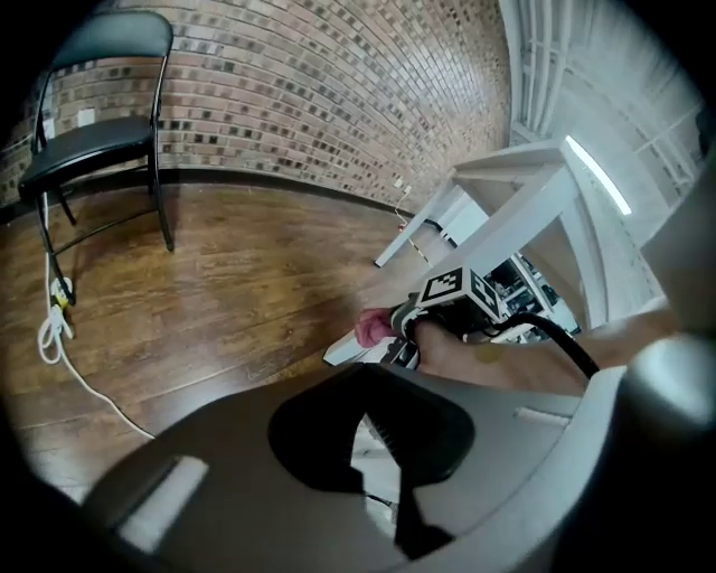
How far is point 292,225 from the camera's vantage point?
888 millimetres

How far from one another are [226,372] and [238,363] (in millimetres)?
43

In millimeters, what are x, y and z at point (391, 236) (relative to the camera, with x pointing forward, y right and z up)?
(1620, 299, 449)

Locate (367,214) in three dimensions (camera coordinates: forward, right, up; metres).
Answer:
(1.637, 0.070, 0.686)

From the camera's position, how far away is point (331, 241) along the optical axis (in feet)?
3.310

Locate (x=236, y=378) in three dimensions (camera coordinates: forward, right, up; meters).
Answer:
(0.368, -0.341, -0.267)

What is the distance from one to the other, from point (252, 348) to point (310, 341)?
19.6 cm

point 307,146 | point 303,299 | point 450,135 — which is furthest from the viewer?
point 450,135

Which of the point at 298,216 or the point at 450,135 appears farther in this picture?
the point at 450,135

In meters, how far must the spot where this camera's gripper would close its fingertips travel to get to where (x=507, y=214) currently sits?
0.279

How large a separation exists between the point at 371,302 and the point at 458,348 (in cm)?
73.3

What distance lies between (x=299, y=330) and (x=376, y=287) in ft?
1.771

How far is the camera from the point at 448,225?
3.341 meters

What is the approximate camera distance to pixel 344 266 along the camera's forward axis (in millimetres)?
925

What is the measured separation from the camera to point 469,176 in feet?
1.771

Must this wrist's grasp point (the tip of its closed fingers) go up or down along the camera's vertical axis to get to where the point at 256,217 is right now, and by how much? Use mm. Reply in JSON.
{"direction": "up", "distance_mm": 387}

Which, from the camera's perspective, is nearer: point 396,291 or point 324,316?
point 324,316

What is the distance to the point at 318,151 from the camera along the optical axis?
0.954 meters

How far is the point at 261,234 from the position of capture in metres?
0.718

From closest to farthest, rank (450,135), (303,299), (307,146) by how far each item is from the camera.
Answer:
(303,299)
(307,146)
(450,135)

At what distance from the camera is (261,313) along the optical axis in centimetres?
52.2

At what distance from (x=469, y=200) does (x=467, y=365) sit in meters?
3.942

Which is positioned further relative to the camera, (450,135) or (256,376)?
(450,135)

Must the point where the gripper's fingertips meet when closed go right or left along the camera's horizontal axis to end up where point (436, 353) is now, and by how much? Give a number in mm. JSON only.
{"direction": "right", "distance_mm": 71}

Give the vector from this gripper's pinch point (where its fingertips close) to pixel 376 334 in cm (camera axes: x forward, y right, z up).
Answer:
(22.0, 2.4, -5.0)

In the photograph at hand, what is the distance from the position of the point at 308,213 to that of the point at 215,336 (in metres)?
0.902

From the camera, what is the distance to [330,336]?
0.628 metres
